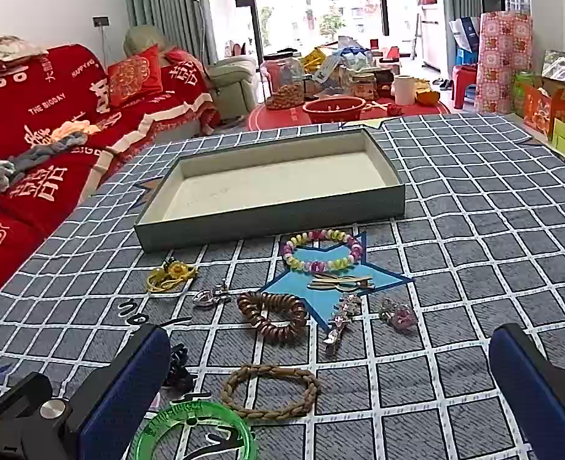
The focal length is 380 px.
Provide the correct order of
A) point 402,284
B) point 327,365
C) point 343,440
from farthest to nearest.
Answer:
1. point 402,284
2. point 327,365
3. point 343,440

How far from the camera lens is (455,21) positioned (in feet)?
9.39

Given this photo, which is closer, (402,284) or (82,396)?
(82,396)

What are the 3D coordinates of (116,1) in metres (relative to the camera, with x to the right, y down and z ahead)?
(-1.620, -2.083, 2.822)

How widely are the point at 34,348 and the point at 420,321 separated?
34.2 centimetres

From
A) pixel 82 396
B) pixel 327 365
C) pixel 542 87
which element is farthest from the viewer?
pixel 542 87

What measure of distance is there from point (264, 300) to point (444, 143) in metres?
0.41

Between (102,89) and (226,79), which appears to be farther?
(226,79)

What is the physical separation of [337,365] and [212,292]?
0.13m

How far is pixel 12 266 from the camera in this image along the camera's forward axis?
80.3 centimetres

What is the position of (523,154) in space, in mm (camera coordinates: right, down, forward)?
(350, -111, 465)

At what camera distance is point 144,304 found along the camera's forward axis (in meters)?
0.33

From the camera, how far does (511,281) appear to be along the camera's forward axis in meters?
0.27

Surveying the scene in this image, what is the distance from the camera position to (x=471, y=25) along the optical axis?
8.540 feet

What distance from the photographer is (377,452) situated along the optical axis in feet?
0.58

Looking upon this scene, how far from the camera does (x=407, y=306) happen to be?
10.51 inches

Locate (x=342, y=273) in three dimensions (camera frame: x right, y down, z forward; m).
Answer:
(0.050, 0.037, 0.318)

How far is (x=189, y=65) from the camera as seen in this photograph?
2284 millimetres

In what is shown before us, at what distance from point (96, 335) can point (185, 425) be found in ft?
0.44

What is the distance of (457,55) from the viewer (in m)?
2.88

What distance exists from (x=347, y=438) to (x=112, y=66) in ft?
8.77

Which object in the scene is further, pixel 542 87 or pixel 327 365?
pixel 542 87

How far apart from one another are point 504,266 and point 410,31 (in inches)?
194.73
